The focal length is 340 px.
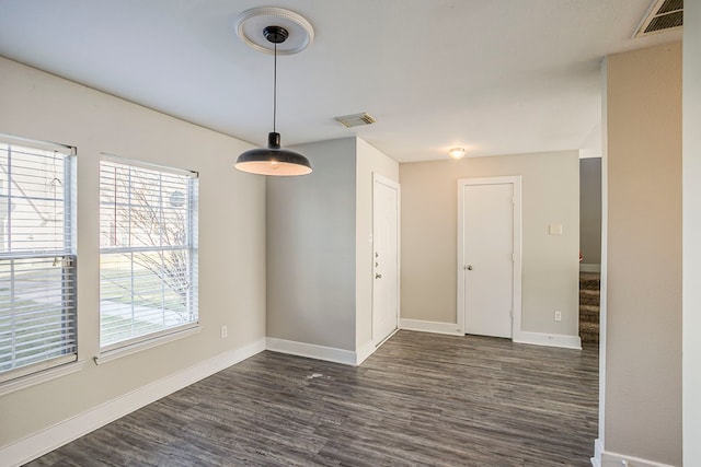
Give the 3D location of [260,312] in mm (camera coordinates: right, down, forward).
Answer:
(-1134, 990, 4238)

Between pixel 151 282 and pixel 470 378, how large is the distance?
3188 mm

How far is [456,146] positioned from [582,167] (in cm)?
317

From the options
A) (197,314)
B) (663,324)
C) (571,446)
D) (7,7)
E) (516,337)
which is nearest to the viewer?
(7,7)

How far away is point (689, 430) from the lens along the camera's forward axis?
1.00 metres

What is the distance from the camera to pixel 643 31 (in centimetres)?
178

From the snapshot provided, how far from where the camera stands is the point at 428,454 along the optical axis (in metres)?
2.24

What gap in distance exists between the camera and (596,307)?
4.52 m

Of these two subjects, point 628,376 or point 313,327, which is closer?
point 628,376

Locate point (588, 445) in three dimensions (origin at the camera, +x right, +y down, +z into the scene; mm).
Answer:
(1645, 1467, 2332)

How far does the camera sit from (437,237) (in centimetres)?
504

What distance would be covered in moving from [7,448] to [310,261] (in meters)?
2.74

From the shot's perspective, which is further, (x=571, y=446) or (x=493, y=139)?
(x=493, y=139)

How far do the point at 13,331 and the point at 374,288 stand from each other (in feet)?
10.5

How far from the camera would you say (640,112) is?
1.95 metres

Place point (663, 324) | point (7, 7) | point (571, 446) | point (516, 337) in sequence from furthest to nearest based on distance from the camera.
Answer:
point (516, 337), point (571, 446), point (663, 324), point (7, 7)

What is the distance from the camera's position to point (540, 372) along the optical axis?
358cm

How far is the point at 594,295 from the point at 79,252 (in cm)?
578

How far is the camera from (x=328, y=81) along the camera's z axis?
2406 millimetres

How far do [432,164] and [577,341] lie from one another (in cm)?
304

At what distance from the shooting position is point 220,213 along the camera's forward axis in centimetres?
367

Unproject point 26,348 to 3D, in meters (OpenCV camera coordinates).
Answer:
(-2.12, 0.75, 2.21)

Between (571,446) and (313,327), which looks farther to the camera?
(313,327)
